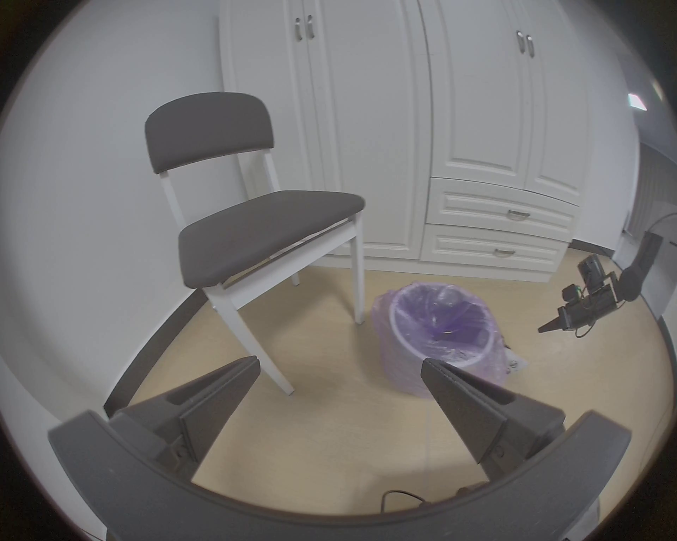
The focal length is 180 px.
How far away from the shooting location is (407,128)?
0.49 m

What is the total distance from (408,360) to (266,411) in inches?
16.45

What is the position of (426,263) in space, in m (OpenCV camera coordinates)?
(0.412, -0.034, 0.800)

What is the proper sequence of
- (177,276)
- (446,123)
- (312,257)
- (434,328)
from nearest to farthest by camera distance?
(312,257) < (434,328) < (446,123) < (177,276)

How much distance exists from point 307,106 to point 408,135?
1.211ft

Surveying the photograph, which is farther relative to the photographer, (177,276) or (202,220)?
(177,276)

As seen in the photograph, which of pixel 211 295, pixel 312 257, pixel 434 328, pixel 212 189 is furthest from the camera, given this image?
pixel 212 189

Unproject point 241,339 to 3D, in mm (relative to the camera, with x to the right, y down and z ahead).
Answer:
(-166, 118, 283)

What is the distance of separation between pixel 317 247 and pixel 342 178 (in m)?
0.43

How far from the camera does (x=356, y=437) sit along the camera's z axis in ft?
1.15

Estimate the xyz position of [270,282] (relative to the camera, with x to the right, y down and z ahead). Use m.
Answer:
(-0.111, 0.018, 0.296)

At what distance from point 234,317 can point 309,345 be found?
14.93 inches

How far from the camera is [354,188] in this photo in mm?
672

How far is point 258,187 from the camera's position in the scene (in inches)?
29.61

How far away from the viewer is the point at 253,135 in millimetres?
461

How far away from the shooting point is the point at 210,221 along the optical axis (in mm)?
394

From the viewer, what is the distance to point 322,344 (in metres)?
0.59

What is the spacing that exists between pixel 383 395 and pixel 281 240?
1.544ft

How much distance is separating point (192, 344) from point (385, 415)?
753mm

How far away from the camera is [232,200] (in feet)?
3.01

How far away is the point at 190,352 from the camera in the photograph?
1.866 feet

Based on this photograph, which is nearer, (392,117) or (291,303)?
(392,117)

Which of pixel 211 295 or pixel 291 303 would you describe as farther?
pixel 291 303
